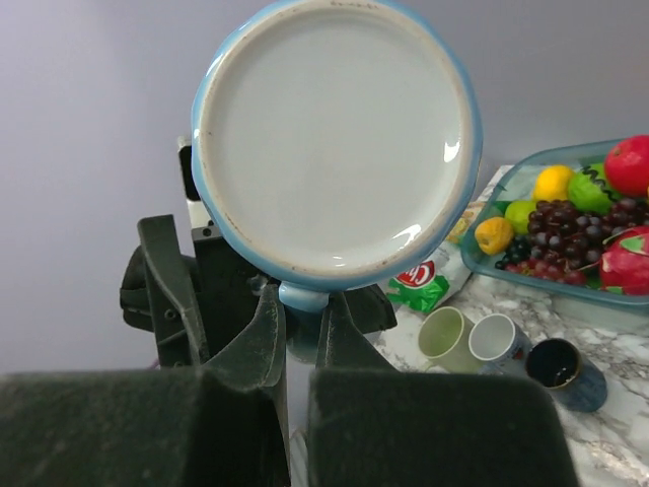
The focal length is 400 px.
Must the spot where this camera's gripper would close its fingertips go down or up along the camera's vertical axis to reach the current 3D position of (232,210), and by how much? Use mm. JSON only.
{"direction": "up", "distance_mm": 29}

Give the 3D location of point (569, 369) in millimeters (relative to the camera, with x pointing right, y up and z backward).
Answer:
(289, -148, -470)

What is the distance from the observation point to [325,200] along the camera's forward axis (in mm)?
104

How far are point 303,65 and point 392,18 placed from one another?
0.025 meters

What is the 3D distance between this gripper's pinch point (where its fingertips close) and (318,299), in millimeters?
28

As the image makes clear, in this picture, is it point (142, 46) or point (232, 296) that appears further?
point (142, 46)

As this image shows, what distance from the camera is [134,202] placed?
2.286 feet

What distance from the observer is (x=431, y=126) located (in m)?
0.103

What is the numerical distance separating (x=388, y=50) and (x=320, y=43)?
17mm

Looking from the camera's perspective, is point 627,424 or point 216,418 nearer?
point 216,418

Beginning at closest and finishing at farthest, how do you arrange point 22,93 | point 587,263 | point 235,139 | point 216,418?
point 216,418
point 235,139
point 587,263
point 22,93

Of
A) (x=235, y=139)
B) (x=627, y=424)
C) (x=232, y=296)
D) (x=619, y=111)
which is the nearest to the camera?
(x=235, y=139)

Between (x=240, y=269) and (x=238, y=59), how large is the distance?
0.178 m

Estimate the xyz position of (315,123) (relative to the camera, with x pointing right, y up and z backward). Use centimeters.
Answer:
(-0.3, 3.1, -10.2)

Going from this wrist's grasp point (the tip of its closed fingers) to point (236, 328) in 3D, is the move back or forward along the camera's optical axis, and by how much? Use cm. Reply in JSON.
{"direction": "forward", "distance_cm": 10.0}

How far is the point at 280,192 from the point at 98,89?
27.69 inches

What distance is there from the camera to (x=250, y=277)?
26.3 cm

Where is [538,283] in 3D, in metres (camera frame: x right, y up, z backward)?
(0.278, -0.050, -0.520)

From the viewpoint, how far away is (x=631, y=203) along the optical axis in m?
0.515

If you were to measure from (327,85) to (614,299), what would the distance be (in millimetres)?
470

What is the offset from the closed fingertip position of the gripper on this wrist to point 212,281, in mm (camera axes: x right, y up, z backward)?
(-68, -3, -107)

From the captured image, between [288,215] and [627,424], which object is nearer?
[288,215]

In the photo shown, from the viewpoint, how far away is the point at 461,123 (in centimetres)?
10.3

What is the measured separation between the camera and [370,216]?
0.346 feet

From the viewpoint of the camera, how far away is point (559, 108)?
63.7 centimetres

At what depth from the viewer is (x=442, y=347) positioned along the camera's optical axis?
0.646m

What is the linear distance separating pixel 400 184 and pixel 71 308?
2.503 feet
